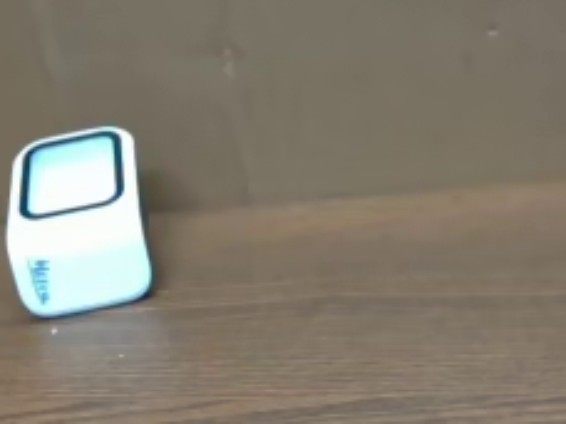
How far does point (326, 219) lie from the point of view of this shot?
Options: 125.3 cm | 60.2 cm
60.2 cm
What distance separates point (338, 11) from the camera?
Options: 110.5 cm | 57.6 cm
57.6 cm
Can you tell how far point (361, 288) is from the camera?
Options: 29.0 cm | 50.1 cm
50.1 cm
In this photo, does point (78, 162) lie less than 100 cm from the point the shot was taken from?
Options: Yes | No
Yes
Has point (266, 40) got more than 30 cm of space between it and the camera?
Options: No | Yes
Yes
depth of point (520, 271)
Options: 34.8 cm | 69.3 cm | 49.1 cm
49.1 cm
